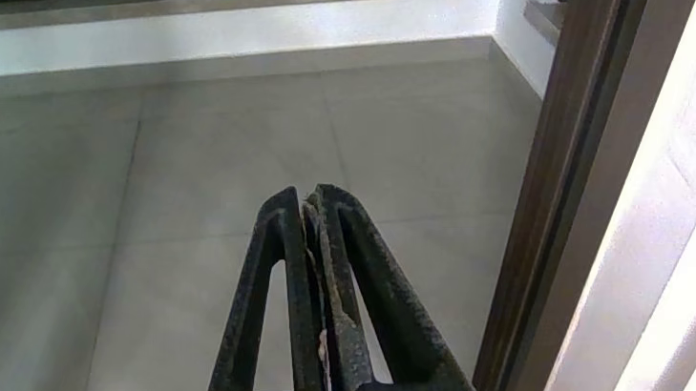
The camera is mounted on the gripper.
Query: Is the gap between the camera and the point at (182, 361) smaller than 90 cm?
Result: nope
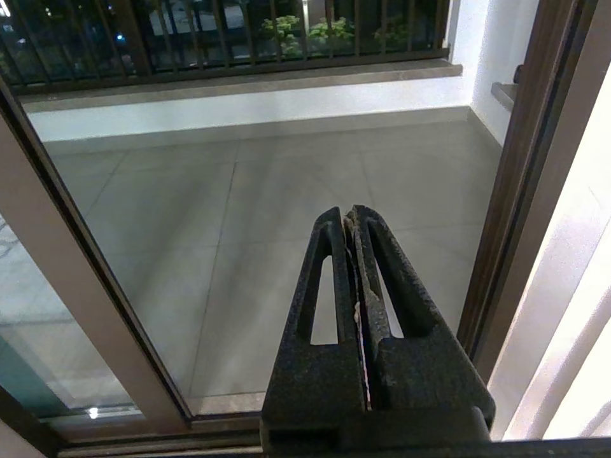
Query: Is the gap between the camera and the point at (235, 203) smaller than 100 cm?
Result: nope
